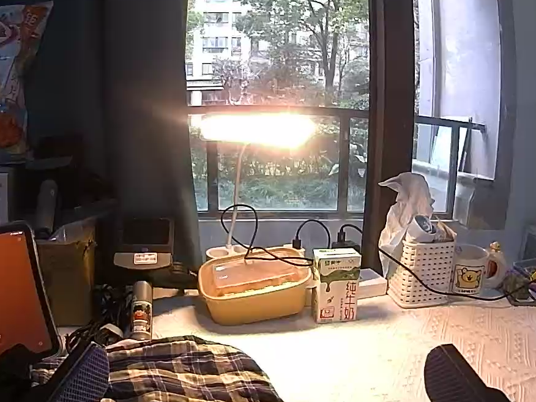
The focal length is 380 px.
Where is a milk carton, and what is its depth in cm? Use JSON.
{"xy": [336, 285], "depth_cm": 55.2}
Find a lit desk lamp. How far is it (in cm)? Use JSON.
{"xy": [257, 129], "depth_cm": 49.3}
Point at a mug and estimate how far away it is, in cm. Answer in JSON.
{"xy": [472, 270], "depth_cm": 59.7}
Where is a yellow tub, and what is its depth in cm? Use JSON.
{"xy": [253, 292], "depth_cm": 53.2}
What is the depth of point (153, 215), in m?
0.580
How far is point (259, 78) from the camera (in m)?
0.712
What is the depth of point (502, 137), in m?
2.011
